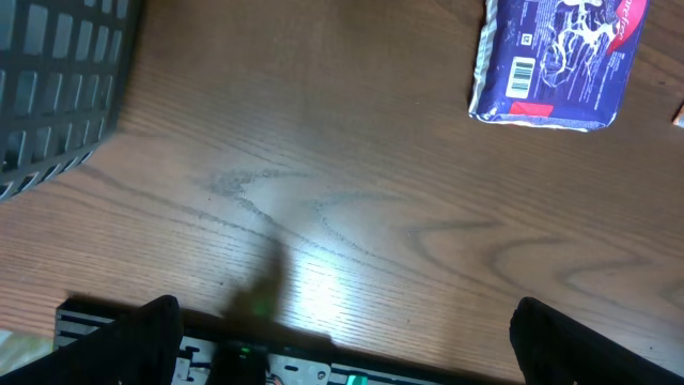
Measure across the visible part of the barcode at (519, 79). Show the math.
Real span ≈ 3.3 cm
Opposite edges: (516, 97), (524, 57)
Span in pixels = √((524 − 516)² + (97 − 57)²) = 41 px
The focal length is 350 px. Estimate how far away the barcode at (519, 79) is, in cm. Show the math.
Distance = focal length × real span ÷ span in pixels = 350 × 3.3 ÷ 41 = 28.2 cm
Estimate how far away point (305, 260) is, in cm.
38.4
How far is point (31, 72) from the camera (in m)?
0.196
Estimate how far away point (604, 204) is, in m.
0.395
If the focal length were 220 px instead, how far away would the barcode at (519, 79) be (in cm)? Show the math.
Distance = focal length × real span ÷ span in pixels = 220 × 3.3 ÷ 41 = 17.7 cm
